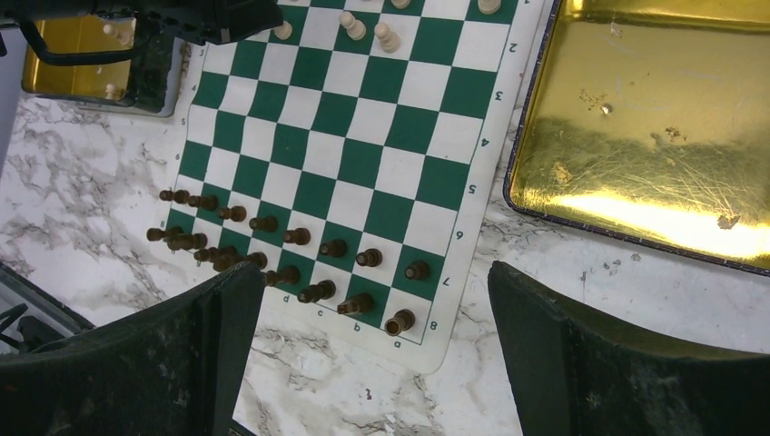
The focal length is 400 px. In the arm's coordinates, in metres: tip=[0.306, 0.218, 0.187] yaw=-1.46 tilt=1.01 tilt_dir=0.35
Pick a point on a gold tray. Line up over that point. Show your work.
Gold tray: pixel (640, 167)
Where the gripper would land: (459, 262)
Error right in the image ≈ 0.126 m
Error up in the image ≈ 0.062 m
Image right, in the arm's axes = (cos(yaw), sin(yaw)) = (cos(-1.46), sin(-1.46)) = (0.111, -0.994)
Image up, in the arm's axes = (-sin(yaw), cos(yaw)) = (0.994, 0.111)
Move = error right * image right + error up * image up = 0.126 * (0.111, -0.994) + 0.062 * (0.994, 0.111) = (0.076, -0.118) m
New position = tip + move = (0.306, 0.218) + (0.076, -0.118) = (0.382, 0.100) m
Distance to move = sqrt(0.076^2 + (-0.118)^2) = 0.140 m
Lined up before the move (within 0.02 m)? 0.140 >= 0.02, so no
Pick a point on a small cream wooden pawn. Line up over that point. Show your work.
Small cream wooden pawn: pixel (386, 35)
Where the gripper would land: (459, 262)
Error right in the image ≈ -0.049 m
Error up in the image ≈ 0.183 m
Image right, in the arm's axes = (cos(yaw), sin(yaw)) = (cos(-1.46), sin(-1.46)) = (0.111, -0.994)
Image up, in the arm's axes = (-sin(yaw), cos(yaw)) = (0.994, 0.111)
Move = error right * image right + error up * image up = -0.049 * (0.111, -0.994) + 0.183 * (0.994, 0.111) = (0.176, 0.069) m
New position = tip + move = (0.306, 0.218) + (0.176, 0.069) = (0.482, 0.287) m
Distance to move = sqrt(0.176^2 + 0.069^2) = 0.189 m
Lined up before the move (within 0.02 m)? 0.189 >= 0.02, so no
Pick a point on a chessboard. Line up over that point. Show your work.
Chessboard: pixel (332, 163)
Where the gripper would land: (459, 262)
Error right in the image ≈ -0.108 m
Error up in the image ≈ 0.086 m
Image right, in the arm's axes = (cos(yaw), sin(yaw)) = (cos(-1.46), sin(-1.46)) = (0.111, -0.994)
Image up, in the arm's axes = (-sin(yaw), cos(yaw)) = (0.994, 0.111)
Move = error right * image right + error up * image up = -0.108 * (0.111, -0.994) + 0.086 * (0.994, 0.111) = (0.073, 0.117) m
New position = tip + move = (0.306, 0.218) + (0.073, 0.117) = (0.379, 0.335) m
Distance to move = sqrt(0.073^2 + 0.117^2) = 0.138 m
Lined up before the move (within 0.02 m)? 0.138 >= 0.02, so no
